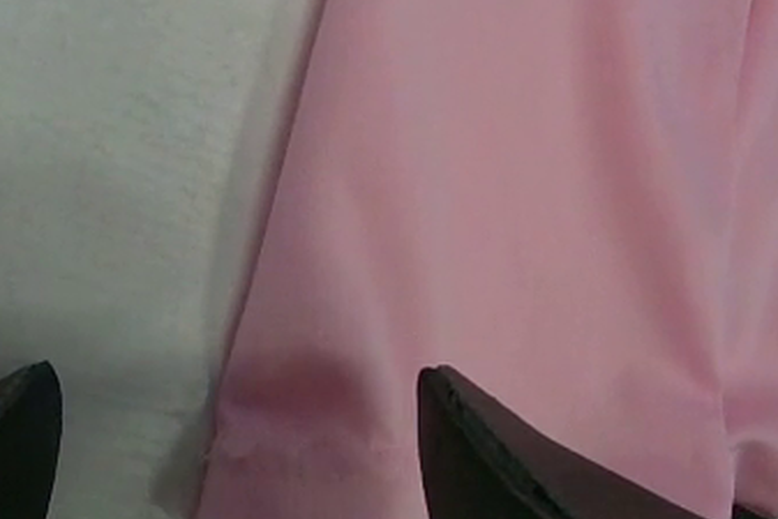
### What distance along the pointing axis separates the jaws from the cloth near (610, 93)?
Roughly 8.8 centimeters.

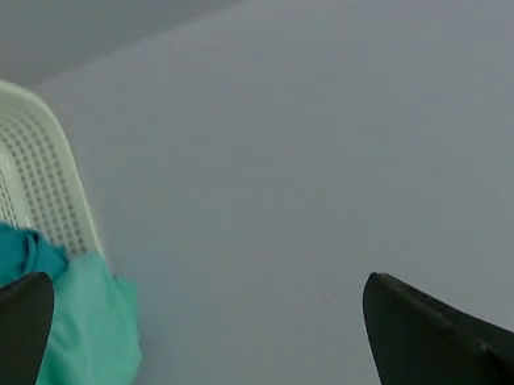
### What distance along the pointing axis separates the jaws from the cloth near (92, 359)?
Roughly 14.0 centimeters.

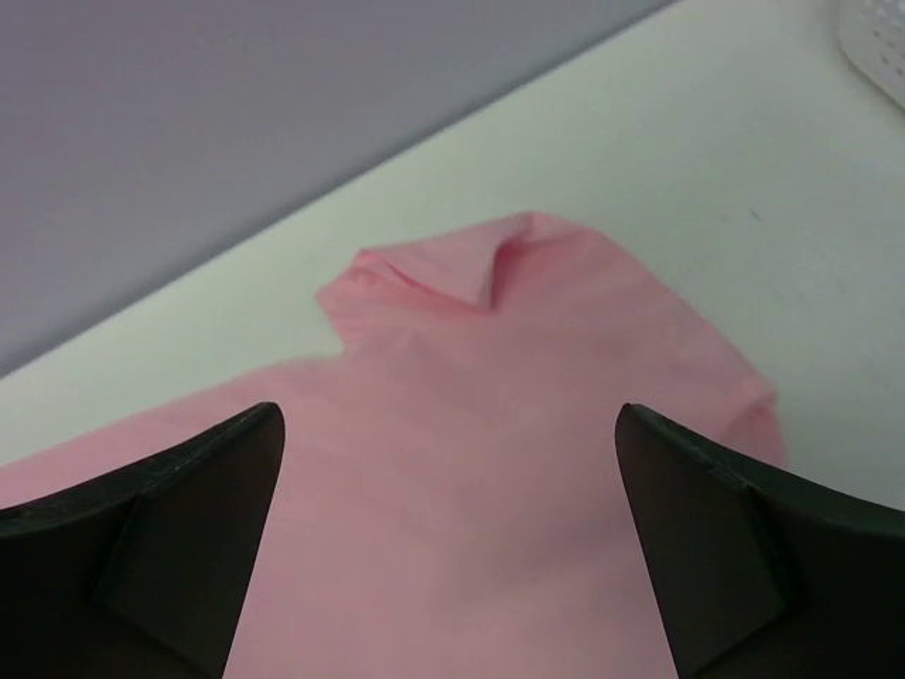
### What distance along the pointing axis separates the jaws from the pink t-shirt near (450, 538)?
Roughly 3.8 centimeters.

